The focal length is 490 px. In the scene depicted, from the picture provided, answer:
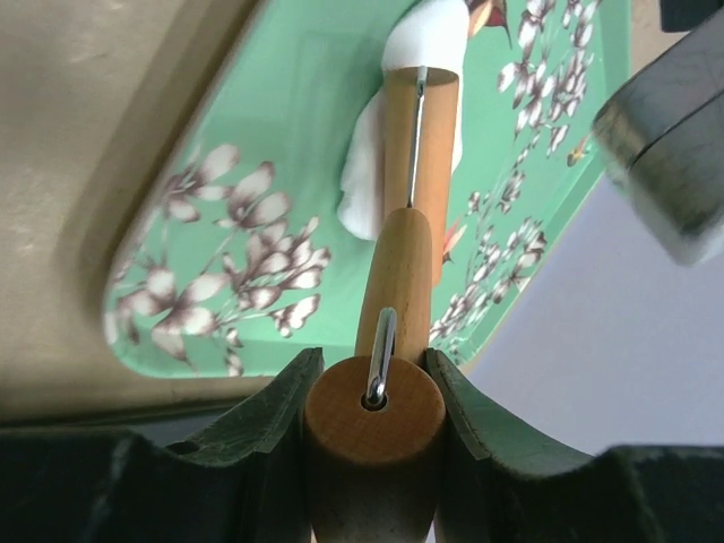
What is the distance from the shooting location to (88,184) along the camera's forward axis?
0.152m

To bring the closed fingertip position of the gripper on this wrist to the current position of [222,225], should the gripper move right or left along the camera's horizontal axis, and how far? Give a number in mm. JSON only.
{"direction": "left", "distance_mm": 59}

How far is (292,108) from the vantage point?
0.623ft

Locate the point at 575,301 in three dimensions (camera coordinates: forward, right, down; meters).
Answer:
(0.623, 0.276, 0.039)

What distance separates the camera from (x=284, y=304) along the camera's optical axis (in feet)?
0.841

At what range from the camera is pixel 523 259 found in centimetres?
52.4

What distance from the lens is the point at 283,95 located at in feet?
0.601

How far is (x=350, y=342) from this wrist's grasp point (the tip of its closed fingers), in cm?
18.7

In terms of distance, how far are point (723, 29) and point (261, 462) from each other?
0.276ft

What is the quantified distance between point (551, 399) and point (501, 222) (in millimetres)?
317

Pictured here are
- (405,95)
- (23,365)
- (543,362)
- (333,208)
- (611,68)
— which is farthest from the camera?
(543,362)

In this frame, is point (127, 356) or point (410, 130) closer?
point (127, 356)

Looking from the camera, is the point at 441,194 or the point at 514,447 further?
the point at 441,194

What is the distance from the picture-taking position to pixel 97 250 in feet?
0.544

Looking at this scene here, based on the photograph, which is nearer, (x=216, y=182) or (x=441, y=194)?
(x=216, y=182)

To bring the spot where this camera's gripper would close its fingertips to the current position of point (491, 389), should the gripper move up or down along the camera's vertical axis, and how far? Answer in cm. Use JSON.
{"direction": "down", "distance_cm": 13.3}

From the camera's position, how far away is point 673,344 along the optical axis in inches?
21.99

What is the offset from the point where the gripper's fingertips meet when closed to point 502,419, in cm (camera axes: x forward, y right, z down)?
(-5.8, 2.3, -0.1)

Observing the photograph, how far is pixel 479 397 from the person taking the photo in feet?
0.337

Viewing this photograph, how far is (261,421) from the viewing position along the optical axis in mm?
88

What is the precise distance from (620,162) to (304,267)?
195 millimetres

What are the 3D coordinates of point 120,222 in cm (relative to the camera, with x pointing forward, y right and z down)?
(16.6, -8.1, -1.6)

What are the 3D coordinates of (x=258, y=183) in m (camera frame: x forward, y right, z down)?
(0.198, -0.041, -0.035)

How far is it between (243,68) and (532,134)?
0.849 ft

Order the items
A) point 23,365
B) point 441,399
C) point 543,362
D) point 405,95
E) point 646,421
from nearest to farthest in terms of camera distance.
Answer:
point 441,399 → point 23,365 → point 405,95 → point 646,421 → point 543,362

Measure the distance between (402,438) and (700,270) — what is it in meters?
0.608

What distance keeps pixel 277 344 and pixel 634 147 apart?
0.749 feet
